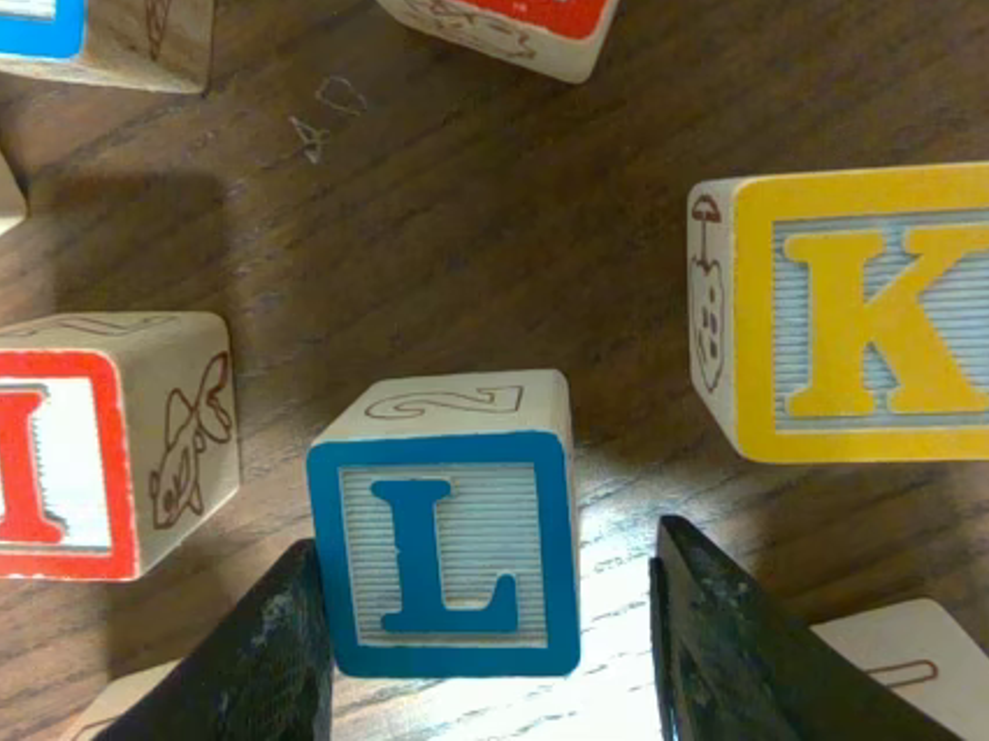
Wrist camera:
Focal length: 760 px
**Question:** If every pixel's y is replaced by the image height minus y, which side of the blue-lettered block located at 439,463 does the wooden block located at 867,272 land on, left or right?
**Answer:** right

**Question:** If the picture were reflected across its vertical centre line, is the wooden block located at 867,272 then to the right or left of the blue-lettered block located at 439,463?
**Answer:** left

